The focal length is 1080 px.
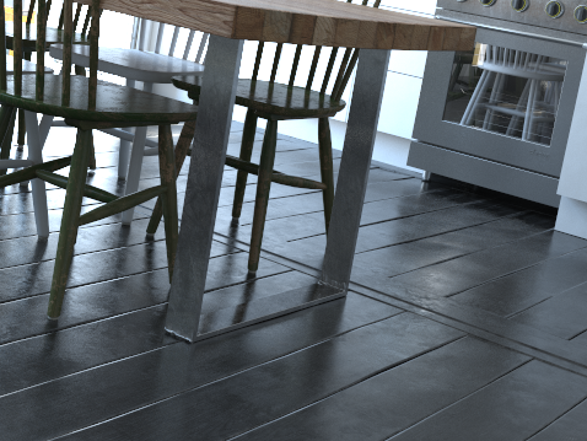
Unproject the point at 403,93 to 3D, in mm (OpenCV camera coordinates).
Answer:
(465, -537, 4558)

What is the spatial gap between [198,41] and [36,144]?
99.7 inches

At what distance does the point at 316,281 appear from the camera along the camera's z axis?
285 cm

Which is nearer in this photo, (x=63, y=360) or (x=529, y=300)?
(x=63, y=360)

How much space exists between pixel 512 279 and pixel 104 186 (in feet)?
4.27

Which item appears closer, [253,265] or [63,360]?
[63,360]

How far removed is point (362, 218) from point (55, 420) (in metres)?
1.95

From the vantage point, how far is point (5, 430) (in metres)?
1.77

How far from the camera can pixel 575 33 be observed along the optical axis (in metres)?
3.98

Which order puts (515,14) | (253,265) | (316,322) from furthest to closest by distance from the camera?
(515,14), (253,265), (316,322)

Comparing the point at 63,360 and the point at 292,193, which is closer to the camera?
the point at 63,360

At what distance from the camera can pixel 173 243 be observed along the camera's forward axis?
2566mm

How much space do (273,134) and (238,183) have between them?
1.62 feet

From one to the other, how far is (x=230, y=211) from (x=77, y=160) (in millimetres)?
1188

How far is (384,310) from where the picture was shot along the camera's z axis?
272cm

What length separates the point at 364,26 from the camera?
231 cm

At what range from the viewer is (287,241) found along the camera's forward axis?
320cm

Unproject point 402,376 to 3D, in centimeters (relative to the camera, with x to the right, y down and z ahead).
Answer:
(23, 33, 230)

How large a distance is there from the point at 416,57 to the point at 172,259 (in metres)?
2.23

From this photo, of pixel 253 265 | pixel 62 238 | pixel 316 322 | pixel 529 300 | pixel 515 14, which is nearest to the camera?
pixel 62 238

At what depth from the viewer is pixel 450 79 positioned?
14.0 ft

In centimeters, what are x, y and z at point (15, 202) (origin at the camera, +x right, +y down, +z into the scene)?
(-80, -5, 311)

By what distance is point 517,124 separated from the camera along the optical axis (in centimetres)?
413
